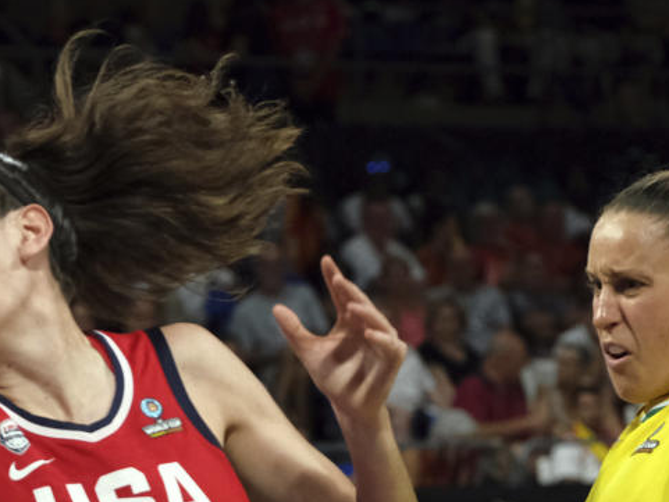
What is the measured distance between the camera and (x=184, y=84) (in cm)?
397

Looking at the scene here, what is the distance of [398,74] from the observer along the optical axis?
15.8 m

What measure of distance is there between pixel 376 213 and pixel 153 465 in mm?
9566

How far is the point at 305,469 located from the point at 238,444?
0.11 m

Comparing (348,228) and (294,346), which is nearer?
(294,346)

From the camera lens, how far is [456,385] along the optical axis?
12.0 metres

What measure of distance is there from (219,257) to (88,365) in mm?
421

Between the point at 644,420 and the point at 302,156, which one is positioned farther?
the point at 302,156

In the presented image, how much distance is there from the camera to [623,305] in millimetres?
3667

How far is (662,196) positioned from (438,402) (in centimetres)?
810

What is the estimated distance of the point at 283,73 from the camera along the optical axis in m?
14.5

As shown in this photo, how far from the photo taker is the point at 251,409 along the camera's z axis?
11.9 ft

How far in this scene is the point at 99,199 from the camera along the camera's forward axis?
3.83 metres

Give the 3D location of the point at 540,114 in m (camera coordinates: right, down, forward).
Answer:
(1.40, -0.93, 15.73)

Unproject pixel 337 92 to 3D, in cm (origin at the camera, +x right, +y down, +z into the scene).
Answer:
(2, -98, 1437)

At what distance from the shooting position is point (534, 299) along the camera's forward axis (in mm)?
13238

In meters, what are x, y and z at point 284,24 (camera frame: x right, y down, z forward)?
(-0.32, -1.45, 14.85)

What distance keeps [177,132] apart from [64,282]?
0.33 metres

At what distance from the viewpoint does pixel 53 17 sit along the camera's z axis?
47.1 feet

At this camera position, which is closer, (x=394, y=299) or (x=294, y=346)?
(x=294, y=346)

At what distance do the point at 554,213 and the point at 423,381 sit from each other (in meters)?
2.70
